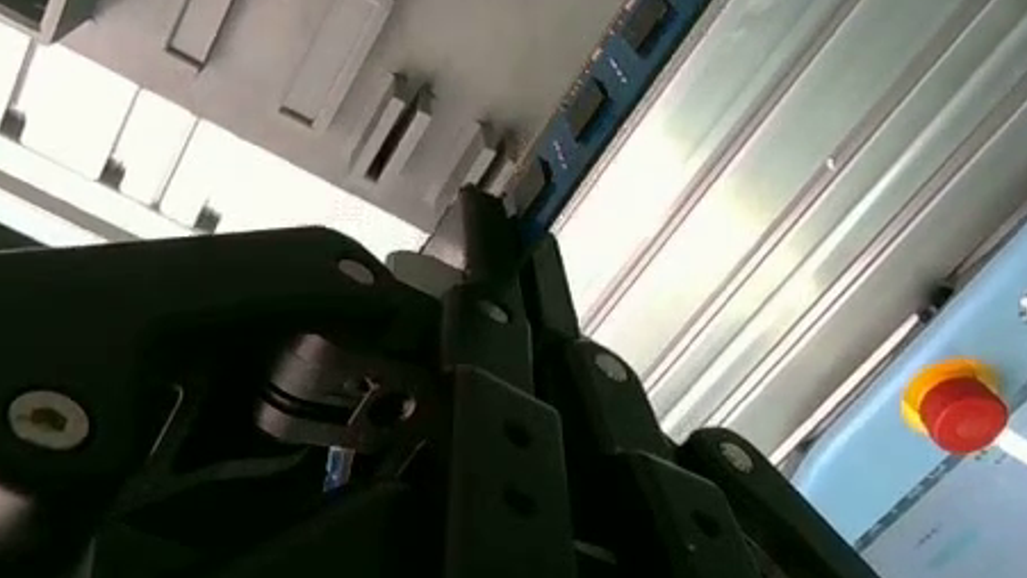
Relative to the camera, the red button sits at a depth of 34 cm.
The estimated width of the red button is 3 cm.
